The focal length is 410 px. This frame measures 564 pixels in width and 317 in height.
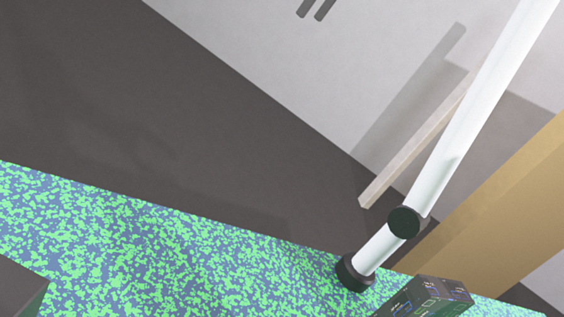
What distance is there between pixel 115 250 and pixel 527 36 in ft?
1.95

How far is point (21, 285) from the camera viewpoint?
1.130 feet

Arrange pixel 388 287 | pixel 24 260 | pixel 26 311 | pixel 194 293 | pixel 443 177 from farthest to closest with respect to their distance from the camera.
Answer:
pixel 388 287 > pixel 443 177 > pixel 194 293 > pixel 24 260 > pixel 26 311

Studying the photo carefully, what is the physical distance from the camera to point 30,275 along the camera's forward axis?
35.5cm

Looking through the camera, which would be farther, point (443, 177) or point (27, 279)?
point (443, 177)

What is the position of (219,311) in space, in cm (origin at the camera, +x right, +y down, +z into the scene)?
(-8.3, 20.2, 53.5)

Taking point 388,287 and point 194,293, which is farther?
point 388,287

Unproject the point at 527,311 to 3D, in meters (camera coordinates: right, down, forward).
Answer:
(0.605, 0.377, 1.001)

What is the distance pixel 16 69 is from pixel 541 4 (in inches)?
91.47

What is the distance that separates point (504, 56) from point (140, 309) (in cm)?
55.7

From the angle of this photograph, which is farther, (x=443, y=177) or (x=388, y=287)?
(x=388, y=287)

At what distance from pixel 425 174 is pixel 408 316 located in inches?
8.08

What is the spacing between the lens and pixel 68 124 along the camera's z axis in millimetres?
1981

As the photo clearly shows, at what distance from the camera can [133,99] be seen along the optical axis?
95.59 inches

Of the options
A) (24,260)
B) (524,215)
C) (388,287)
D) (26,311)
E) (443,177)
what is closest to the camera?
(26,311)

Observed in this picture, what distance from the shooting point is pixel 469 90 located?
0.57 m

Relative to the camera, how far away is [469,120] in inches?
22.24

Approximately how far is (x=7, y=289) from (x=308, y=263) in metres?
0.46

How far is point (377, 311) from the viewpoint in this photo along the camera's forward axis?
0.59 metres

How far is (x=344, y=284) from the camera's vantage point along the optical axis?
70.0 centimetres

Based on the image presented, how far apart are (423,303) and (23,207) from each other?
0.52 metres

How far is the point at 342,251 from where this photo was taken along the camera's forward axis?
7.831 ft

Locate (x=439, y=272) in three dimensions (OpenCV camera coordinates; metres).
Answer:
(0.837, 0.607, 2.154)
